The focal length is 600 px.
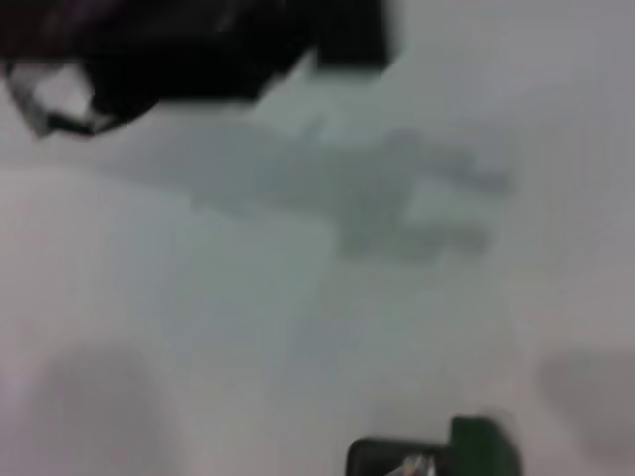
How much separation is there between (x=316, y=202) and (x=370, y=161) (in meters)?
0.04

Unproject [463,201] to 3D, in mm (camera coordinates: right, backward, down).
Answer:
(84, -364, -23)

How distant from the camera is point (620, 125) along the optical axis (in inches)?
14.62

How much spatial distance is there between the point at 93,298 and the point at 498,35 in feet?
1.05

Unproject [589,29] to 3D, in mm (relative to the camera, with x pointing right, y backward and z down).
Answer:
(180, -411, -143)

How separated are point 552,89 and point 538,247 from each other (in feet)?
0.38

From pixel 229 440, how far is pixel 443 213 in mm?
177

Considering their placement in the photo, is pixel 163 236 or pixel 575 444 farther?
pixel 163 236

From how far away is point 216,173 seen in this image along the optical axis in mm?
399

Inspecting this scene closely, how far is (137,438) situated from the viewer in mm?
321

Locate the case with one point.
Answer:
[485, 444]

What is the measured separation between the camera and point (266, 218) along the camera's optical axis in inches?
14.86

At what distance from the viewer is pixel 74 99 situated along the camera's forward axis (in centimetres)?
45.1

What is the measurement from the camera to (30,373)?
0.35 metres

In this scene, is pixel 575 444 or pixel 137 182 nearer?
pixel 575 444

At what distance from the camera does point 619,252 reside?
1.092ft

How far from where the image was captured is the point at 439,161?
380 millimetres

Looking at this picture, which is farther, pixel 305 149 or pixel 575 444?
pixel 305 149
